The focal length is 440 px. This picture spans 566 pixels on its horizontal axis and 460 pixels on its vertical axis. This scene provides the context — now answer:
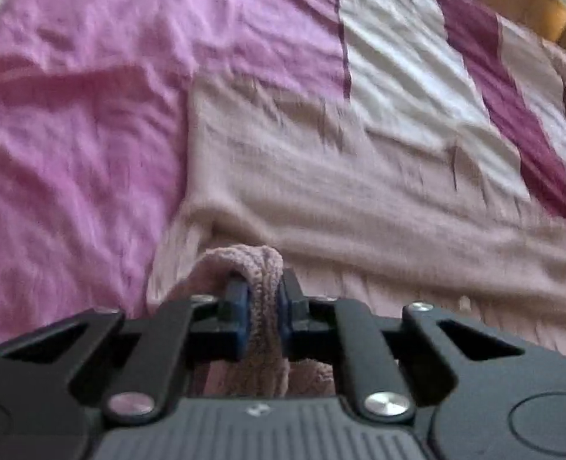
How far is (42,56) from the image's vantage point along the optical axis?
12.70 inches

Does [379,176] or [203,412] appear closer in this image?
[203,412]

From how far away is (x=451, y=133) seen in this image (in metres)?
0.548

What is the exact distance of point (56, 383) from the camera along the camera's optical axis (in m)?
0.063

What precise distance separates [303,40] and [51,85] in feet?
1.212

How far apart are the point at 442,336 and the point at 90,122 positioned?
0.306 m

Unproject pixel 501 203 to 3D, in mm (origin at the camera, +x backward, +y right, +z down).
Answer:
(-472, 259, -24)

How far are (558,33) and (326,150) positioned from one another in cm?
241.8

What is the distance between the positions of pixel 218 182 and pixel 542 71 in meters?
1.040

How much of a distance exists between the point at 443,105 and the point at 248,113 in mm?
348

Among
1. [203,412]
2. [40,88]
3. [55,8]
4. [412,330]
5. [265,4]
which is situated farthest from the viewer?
[265,4]

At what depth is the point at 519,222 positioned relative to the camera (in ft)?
1.477

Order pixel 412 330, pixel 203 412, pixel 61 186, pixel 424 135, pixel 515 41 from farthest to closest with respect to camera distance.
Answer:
pixel 515 41 → pixel 424 135 → pixel 61 186 → pixel 412 330 → pixel 203 412

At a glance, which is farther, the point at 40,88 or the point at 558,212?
the point at 558,212

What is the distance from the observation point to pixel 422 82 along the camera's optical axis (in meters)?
0.615

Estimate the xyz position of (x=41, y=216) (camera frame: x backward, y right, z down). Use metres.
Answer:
(-0.232, -0.143, -0.005)

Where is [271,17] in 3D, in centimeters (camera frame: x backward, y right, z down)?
(-57.5, -1.5, -30.4)

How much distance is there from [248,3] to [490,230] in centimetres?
46.2

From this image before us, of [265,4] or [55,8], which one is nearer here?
[55,8]

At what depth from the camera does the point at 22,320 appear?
0.191m

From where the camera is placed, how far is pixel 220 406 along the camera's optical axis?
0.063 m

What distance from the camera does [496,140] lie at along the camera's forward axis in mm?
579

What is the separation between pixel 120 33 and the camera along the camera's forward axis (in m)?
0.404
